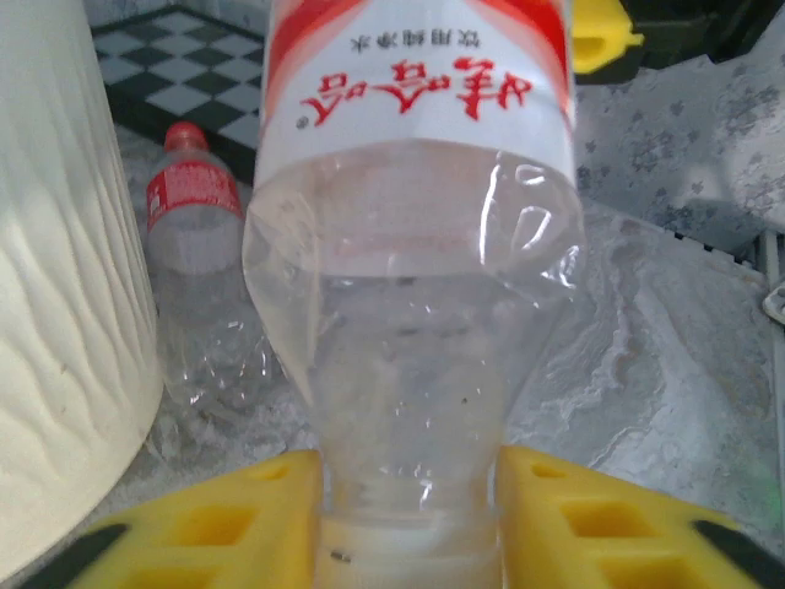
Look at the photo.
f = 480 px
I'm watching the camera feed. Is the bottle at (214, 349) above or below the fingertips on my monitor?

Above.

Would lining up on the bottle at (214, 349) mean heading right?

No

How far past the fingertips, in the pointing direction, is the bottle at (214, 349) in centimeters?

14.3 centimetres forward.

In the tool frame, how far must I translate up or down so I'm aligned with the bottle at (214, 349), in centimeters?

6.1 centimetres down.

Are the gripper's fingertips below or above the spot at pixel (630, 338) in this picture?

Below.

